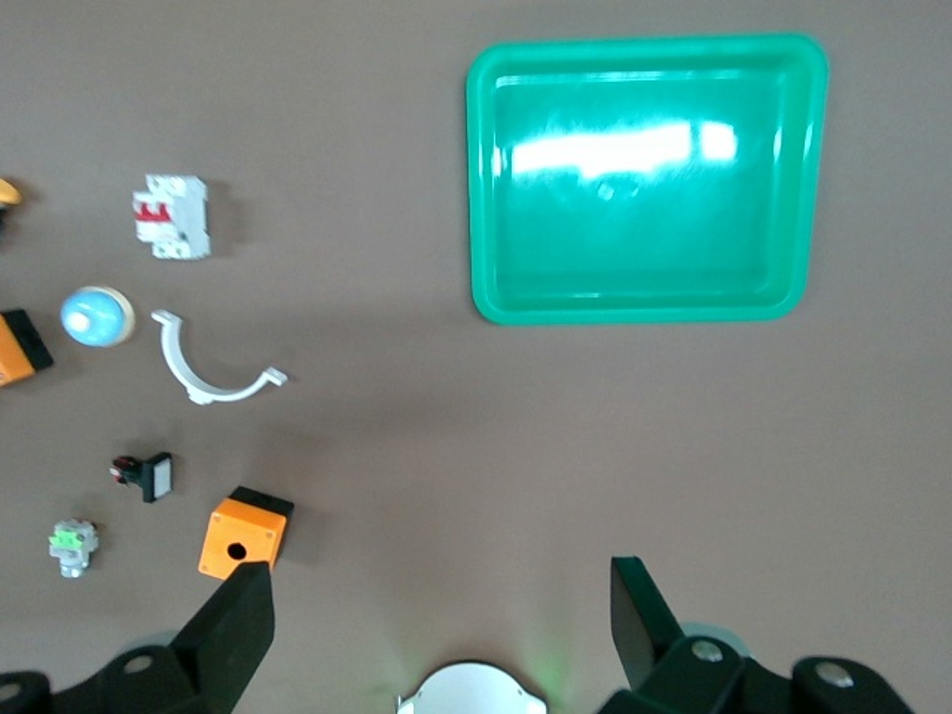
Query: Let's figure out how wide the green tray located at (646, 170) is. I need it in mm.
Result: Roughly 332 mm
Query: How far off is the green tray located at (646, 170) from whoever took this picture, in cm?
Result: Roughly 57.0 cm
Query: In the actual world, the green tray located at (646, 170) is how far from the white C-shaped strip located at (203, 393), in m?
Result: Roughly 0.525 m
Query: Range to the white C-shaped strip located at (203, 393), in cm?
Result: Roughly 63.1 cm
